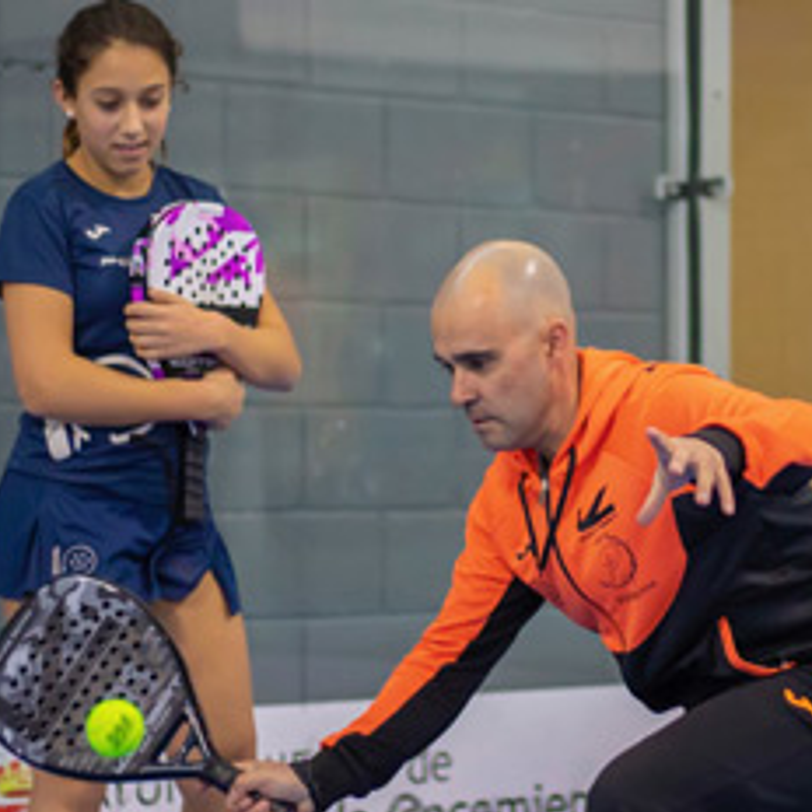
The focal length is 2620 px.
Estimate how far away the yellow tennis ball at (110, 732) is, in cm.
326.4
